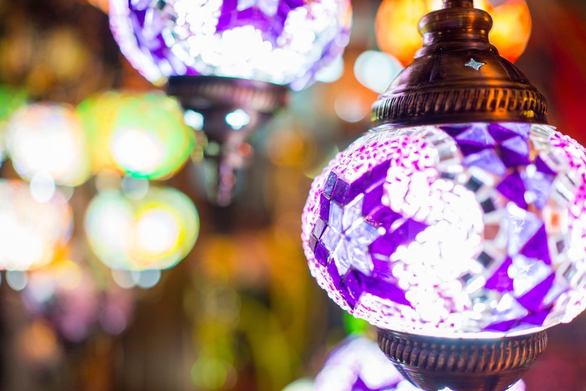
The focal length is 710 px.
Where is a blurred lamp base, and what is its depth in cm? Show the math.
Position in the image: (227, 121)
Opposite edges: (227, 78), (227, 204)
Size in pixels = 204 - 78 = 126 px
Actual size ≈ 8.5 cm
Distance from the camera = focal length · actual size / size in pixels = 710 · 8.5 / 126 = 47.9 cm
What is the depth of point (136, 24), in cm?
43.4
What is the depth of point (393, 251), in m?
0.333
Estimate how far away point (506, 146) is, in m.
0.334
